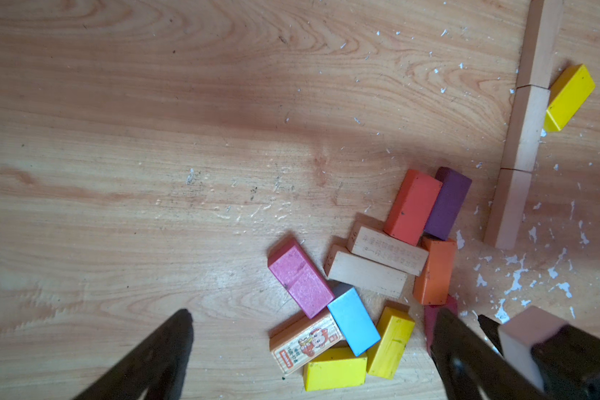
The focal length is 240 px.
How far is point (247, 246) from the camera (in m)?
0.21
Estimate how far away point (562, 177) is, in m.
0.27
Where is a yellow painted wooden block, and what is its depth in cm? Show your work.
Location: (570, 98)
Edges: (551, 87), (579, 108)
Apparent span = √((579 − 551)² + (108 − 87)²) = 35 px
Real span ≈ 3.5 cm
Distance from the camera = focal length × real span / apparent span = 240 × 3.5 / 35 = 24.0 cm
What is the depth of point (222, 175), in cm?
19.6
